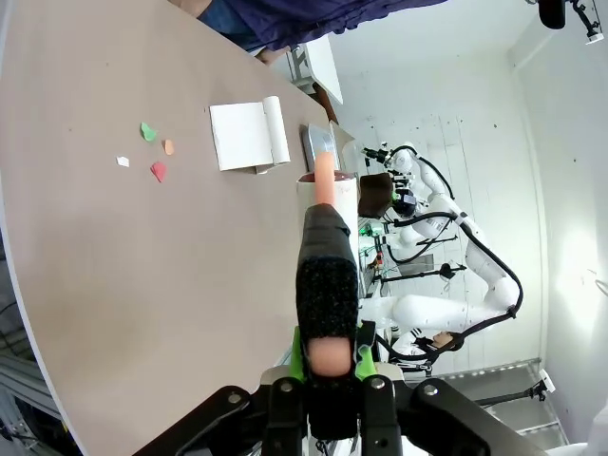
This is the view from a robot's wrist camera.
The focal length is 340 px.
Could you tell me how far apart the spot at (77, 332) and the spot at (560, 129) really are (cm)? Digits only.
347
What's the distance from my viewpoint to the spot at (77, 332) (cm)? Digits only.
24
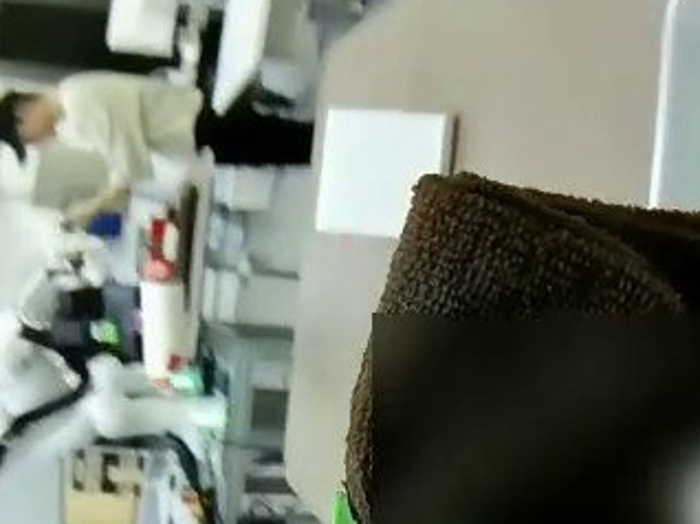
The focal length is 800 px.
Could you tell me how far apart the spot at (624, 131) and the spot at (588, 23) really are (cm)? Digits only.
9
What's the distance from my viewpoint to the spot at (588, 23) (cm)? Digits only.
49
